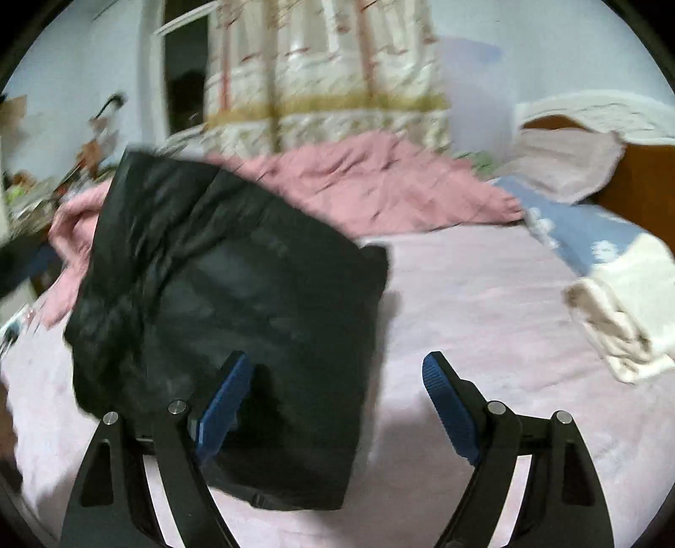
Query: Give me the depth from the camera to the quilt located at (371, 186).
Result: ~23.3 inches.
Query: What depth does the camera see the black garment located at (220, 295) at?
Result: ~5.6 inches.
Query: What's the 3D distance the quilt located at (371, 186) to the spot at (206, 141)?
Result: ~39.9 inches.
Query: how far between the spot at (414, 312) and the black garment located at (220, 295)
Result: ~9.9 inches.
